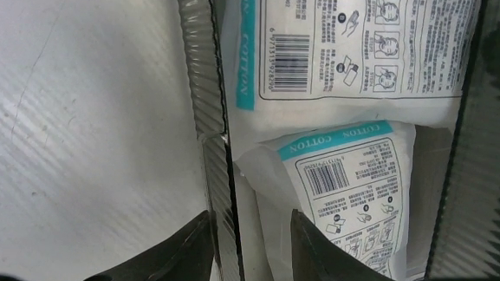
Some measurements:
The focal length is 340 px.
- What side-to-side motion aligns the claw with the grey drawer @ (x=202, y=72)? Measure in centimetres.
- 2.0 cm left
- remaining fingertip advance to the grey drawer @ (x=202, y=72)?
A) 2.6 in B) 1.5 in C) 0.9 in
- B
